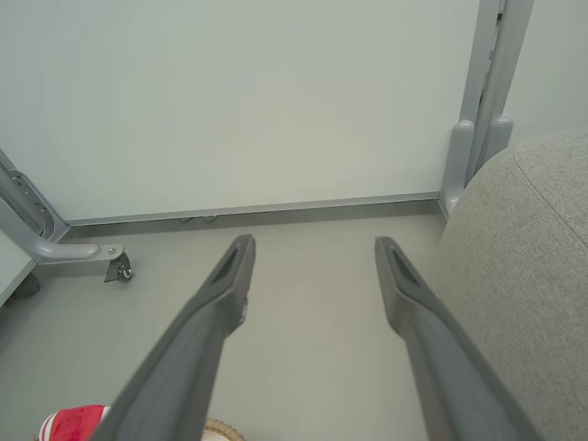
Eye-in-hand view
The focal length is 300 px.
If I'm looking through this camera, how far away is the spot at column 551, row 39? Use m.
Answer:
0.437 m.
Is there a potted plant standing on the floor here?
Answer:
No, there isn't one.
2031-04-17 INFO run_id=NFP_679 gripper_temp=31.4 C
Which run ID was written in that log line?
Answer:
The run ID in the log line is NFP_679.
distance camera the spot at column 495, row 251
Use m.
Answer:
0.266 m.
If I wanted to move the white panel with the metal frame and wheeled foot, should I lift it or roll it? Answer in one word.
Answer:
Roll
What is the depth value of the spot at column 515, row 89? Use m.
Answer:
0.492 m.
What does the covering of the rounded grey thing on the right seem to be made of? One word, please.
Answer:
Fabric
What's the camera's distance to the seat at column 585, row 256? Use m.
Answer:
0.193 m.
